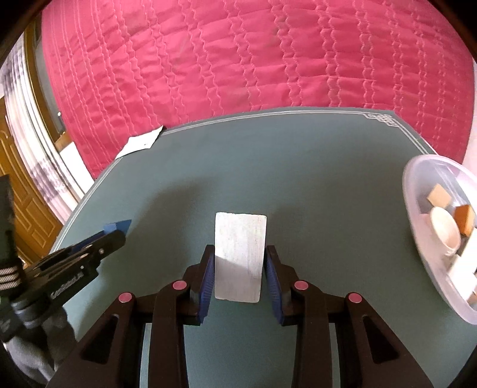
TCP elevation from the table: 0.03 m
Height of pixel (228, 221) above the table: 0.06 m
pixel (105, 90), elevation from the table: 0.21 m
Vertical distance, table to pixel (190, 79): 0.12 m
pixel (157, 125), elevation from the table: 0.02 m
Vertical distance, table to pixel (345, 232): 0.00 m
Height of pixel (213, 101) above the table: 0.04 m
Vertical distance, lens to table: 0.14 m
